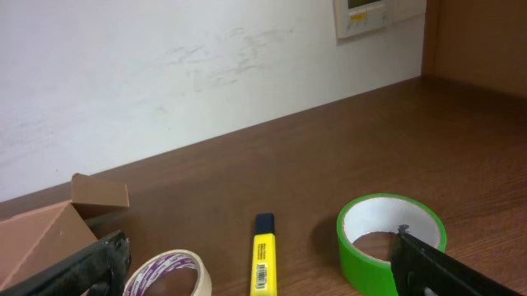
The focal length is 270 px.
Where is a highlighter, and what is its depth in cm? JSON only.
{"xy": [264, 247], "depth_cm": 29.2}
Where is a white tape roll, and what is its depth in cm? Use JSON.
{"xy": [176, 259], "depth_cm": 30.6}
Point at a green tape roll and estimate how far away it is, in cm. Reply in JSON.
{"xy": [377, 212], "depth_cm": 27.9}
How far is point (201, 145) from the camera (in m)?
0.61
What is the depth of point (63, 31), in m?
0.48
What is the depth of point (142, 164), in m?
0.59
